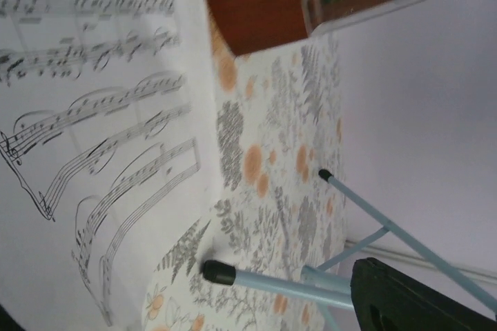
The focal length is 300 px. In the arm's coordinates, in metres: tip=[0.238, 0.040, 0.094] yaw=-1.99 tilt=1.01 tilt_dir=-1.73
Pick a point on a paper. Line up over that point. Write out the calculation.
Paper: at (64, 189)
Where the gripper would land: (60, 217)
Error right in the picture ≈ 0.004 m
Error up in the picture ≈ 0.014 m
Picture right, in the arm's axes = (cos(yaw), sin(yaw)) = (cos(-1.99), sin(-1.99)) = (-0.407, -0.913)
Picture up, in the arm's axes = (-sin(yaw), cos(yaw)) = (0.913, -0.407)
Move = error right × picture right + error up × picture up = 0.004 × (-0.407, -0.913) + 0.014 × (0.913, -0.407) = (0.011, -0.009) m
Target = tip + move = (0.238, 0.040) + (0.011, -0.009) = (0.249, 0.031) m
Length of the move = √(0.011² + (-0.009)²) = 0.014 m
Lined up before the move (within 0.02 m)? 0.014 < 0.02, so yes
